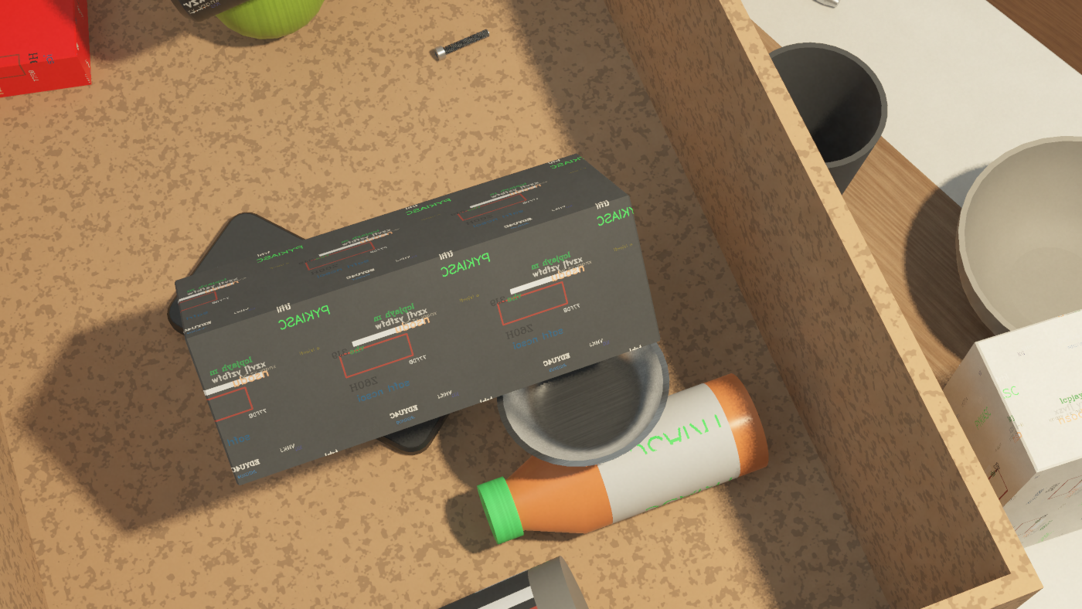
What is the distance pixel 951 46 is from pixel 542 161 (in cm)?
24.6

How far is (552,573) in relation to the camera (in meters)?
0.64

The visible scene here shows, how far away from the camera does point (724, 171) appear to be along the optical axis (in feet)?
2.48

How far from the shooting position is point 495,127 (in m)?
0.84

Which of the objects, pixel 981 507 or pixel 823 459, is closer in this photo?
pixel 981 507

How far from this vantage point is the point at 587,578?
2.424ft

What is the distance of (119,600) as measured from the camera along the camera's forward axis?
73.6 cm

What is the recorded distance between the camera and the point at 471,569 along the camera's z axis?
74.1 centimetres

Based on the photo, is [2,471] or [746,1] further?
[746,1]

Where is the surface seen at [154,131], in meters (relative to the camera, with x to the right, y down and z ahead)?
(-0.215, -0.096, 0.842)

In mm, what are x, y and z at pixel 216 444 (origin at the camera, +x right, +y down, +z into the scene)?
(-165, 71, 768)

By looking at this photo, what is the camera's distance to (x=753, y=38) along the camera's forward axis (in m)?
0.67

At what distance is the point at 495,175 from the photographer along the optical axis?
2.721 feet

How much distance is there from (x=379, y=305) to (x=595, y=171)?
12.2 cm

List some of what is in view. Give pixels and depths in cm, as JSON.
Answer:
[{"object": "bolt", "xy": [460, 44], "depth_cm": 85.7}, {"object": "bottle", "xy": [641, 478], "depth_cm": 71.3}]

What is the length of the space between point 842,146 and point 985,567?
0.28m

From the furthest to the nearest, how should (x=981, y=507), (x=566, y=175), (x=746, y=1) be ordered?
(x=746, y=1) → (x=566, y=175) → (x=981, y=507)

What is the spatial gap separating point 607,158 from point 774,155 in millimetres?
175
